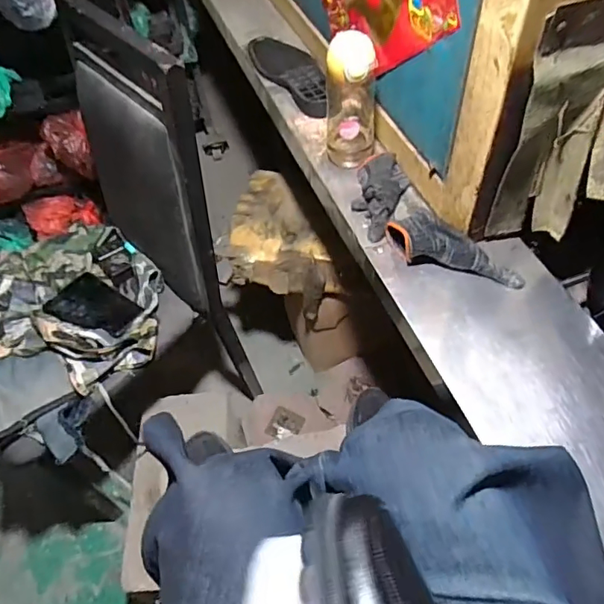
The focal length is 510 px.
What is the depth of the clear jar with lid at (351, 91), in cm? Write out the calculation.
Edge pixels: (351, 29), (351, 168)
True size ≈ 20.7 cm
Size in the image = 168 − 29 = 139 px
Distance = focal length × true size / size in the image = 510 × 20.7 / 139 = 75.9 cm
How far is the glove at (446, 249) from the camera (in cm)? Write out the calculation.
Edge pixels: (403, 217), (517, 289)
True size ≈ 18.2 cm
Size in the image = √((517 − 403)² + (289 − 217)²) = 135 px
Distance = focal length × true size / size in the image = 510 × 18.2 / 135 = 68.8 cm
